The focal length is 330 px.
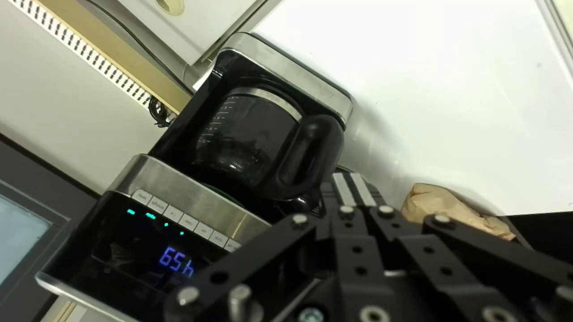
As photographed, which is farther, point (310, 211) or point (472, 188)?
point (472, 188)

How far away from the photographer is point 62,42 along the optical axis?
604mm

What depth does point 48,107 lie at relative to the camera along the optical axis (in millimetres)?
575

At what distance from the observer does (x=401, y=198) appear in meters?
0.58

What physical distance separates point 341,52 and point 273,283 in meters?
0.35

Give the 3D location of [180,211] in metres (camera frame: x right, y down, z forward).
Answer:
(-0.098, 0.045, 0.300)

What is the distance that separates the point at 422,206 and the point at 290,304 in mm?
447

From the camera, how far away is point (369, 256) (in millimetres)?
94

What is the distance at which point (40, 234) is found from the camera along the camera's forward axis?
56.5cm

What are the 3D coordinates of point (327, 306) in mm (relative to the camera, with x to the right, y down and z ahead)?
(10, 37, 84)

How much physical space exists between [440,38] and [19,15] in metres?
0.68

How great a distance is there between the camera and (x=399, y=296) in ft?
0.28

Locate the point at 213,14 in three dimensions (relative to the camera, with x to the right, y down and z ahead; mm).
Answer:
(-148, -295, 655)

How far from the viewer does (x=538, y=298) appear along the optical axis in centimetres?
9.6

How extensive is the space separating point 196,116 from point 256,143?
9.4 centimetres

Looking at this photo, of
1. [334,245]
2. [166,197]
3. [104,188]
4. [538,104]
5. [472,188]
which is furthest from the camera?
[104,188]

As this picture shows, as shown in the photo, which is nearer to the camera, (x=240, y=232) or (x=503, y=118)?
(x=240, y=232)

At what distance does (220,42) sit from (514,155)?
0.56 meters

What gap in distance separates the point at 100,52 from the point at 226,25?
24.0 centimetres

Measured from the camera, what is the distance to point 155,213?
291 mm

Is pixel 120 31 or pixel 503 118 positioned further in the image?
pixel 120 31

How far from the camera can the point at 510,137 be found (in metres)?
0.41

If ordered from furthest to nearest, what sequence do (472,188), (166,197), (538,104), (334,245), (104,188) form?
(104,188), (472,188), (538,104), (166,197), (334,245)
